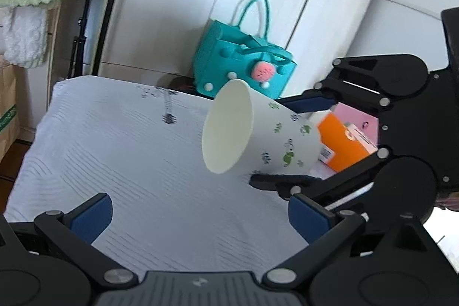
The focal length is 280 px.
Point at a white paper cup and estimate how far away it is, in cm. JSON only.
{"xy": [251, 133], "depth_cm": 17.1}
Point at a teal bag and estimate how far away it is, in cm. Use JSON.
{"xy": [226, 54], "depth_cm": 76.5}
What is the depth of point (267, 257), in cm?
23.5
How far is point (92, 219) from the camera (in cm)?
11.1
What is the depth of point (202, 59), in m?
0.83
